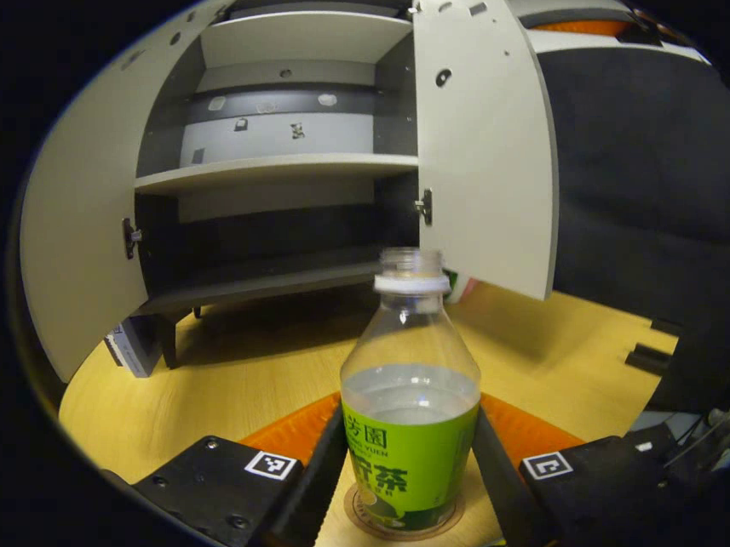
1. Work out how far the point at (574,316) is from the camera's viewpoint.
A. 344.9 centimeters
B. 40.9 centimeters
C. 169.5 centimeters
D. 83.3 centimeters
B. 40.9 centimeters
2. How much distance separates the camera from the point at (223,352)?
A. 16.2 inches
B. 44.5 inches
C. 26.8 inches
A. 16.2 inches
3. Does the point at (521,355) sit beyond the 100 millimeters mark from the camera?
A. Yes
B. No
A. Yes
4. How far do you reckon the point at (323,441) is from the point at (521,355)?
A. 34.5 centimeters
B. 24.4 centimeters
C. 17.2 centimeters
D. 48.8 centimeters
A. 34.5 centimeters
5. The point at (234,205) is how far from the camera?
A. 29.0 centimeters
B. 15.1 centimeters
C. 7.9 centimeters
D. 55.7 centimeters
D. 55.7 centimeters
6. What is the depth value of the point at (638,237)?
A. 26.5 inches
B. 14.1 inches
A. 26.5 inches
